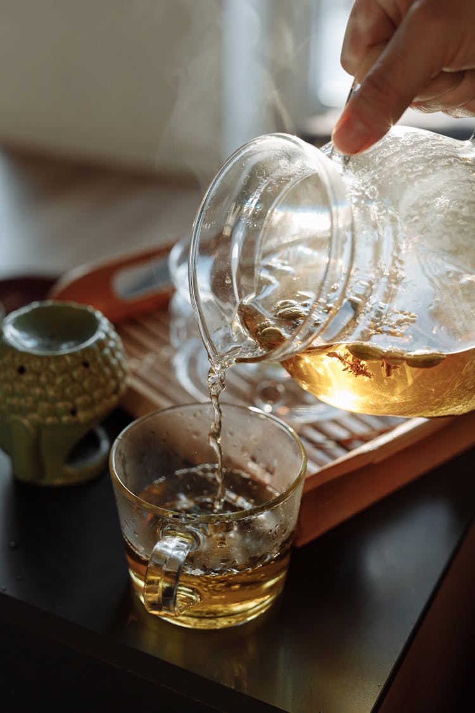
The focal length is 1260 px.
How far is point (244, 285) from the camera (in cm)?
52.3
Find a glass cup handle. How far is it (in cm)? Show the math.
Position in the image: (170, 575)
Opposite edges: (163, 613), (176, 532)
Size in the image = √((176 − 163)² + (613 − 532)²) = 82 px
Real size ≈ 3.1 cm
Distance from the camera = focal length × real size ÷ size in the image = 1260 × 3.1 ÷ 82 = 47.6 cm
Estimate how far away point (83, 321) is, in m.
0.634
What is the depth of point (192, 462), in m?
0.572
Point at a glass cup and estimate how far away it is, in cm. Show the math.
Position in the image: (197, 528)
Opposite edges: (208, 402), (208, 627)
Size in the image = 627 − 402 = 225 px
Real size ≈ 9.3 cm
Distance from the camera = focal length × real size ÷ size in the image = 1260 × 9.3 ÷ 225 = 52.1 cm
